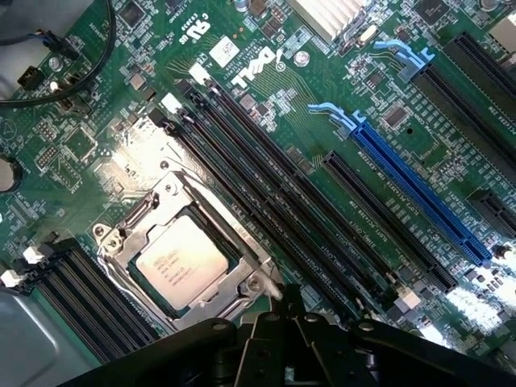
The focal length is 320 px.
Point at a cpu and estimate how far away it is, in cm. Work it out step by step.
Location: (179, 261)
Edges: (153, 287), (209, 238)
Span in the image = sqrt((209 - 153)^2 + (287 - 238)^2) = 74 px
Actual span: about 4.1 cm
Depth = focal length * actual span / span in the image = 320 * 4.1 / 74 = 17.7 cm
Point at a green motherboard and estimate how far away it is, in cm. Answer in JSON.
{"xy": [322, 106], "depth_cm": 14.7}
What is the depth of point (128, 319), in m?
0.181
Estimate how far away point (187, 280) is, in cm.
17.0
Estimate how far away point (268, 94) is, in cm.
16.6
